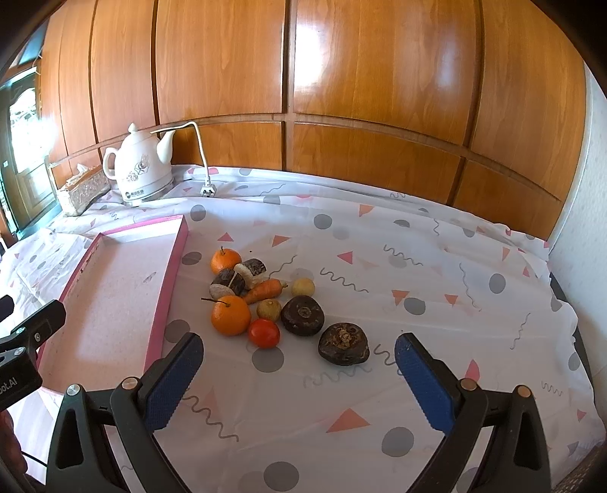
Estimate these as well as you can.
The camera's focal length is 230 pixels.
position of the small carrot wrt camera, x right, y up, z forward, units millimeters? (-31, -27, 261)
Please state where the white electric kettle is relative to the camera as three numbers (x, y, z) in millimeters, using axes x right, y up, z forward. (-352, 228, 403)
